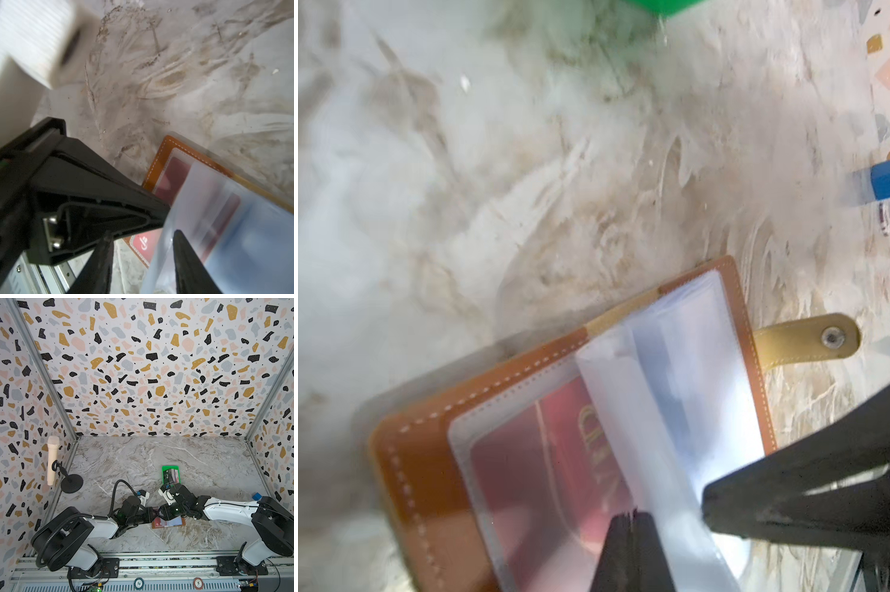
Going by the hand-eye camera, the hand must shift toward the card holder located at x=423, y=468 up.
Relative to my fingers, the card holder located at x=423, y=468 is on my left.
